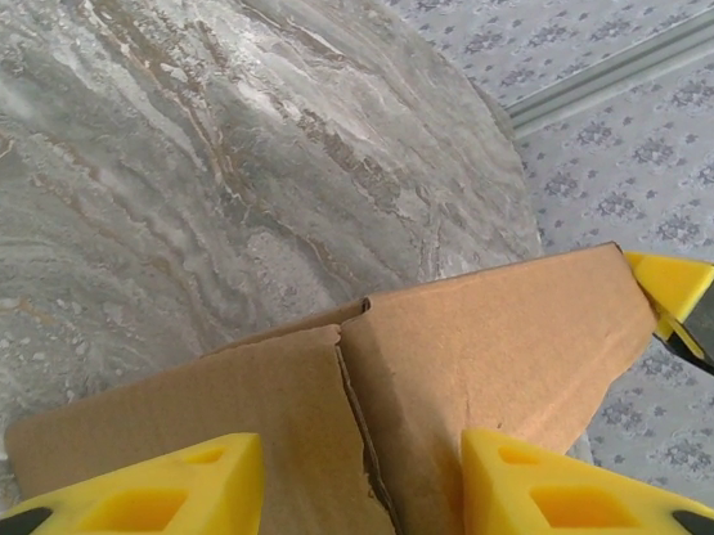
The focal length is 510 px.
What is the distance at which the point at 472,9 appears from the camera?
1.947 feet

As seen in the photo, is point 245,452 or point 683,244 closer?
point 245,452

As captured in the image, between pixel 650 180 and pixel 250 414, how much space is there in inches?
29.92

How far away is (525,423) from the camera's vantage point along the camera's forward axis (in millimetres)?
126

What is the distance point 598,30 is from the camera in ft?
2.177

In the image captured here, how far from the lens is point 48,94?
0.720 feet

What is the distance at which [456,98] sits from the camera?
616 mm

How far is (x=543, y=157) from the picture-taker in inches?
31.94

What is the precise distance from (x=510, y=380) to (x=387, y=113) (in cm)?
38.0

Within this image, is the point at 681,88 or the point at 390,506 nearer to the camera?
the point at 390,506

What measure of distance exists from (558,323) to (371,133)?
0.296 metres

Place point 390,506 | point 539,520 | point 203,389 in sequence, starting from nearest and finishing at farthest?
1. point 539,520
2. point 390,506
3. point 203,389

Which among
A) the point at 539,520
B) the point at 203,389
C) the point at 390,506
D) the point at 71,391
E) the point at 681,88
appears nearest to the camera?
the point at 539,520

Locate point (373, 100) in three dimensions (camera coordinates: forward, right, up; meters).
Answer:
(0.450, 0.015, 0.148)

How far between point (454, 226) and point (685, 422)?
0.425 m

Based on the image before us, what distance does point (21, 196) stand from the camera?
200 millimetres

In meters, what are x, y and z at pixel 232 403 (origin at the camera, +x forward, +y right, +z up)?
(0.106, -0.026, -0.029)

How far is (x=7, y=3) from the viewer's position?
216 mm

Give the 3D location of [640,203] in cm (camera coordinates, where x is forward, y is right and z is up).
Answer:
(71.3, 39.9, 9.0)

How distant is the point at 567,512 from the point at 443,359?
0.129 feet

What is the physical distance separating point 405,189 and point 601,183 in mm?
438

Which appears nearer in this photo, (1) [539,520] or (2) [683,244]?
(1) [539,520]

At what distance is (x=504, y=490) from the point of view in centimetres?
6.7
